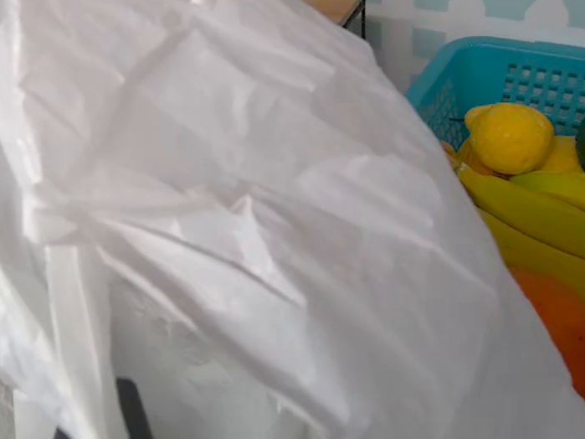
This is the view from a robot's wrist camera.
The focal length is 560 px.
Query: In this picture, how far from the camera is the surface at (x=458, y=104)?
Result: 58.2 cm
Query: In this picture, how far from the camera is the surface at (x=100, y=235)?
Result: 8.6 cm
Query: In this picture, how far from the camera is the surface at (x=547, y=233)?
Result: 48.6 cm
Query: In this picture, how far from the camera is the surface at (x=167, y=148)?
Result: 9.4 cm
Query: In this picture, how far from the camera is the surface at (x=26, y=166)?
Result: 7.9 cm
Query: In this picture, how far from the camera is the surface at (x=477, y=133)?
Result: 52.6 cm
